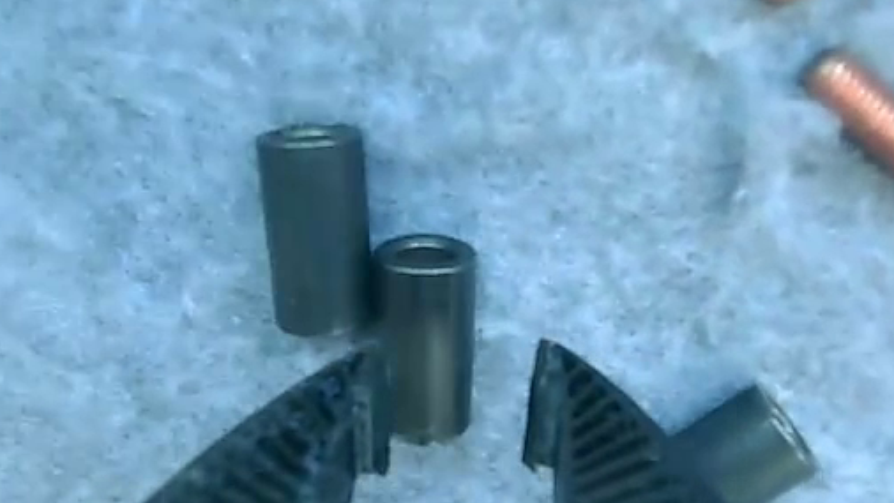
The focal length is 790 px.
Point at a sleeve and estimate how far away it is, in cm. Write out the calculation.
Location: (426, 329)
Opposite edges: (424, 235), (424, 443)
Apparent span = 443 - 235 = 208 px
Physical span ≈ 3.8 cm
Depth = focal length · physical span / apparent span = 790 · 3.8 / 208 = 14.4 cm
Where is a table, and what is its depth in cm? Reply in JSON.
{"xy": [71, 62], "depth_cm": 14.3}
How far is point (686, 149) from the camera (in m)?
0.132
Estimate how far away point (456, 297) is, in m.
0.134
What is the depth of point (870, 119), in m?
0.123
